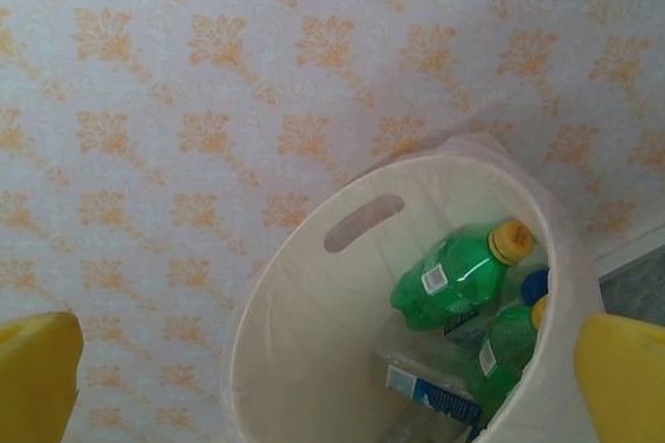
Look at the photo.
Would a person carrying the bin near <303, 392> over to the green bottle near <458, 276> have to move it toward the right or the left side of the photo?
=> right
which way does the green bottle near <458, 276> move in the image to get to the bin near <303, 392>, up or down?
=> down
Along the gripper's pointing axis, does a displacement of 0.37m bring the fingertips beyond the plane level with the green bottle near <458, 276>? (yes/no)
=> yes
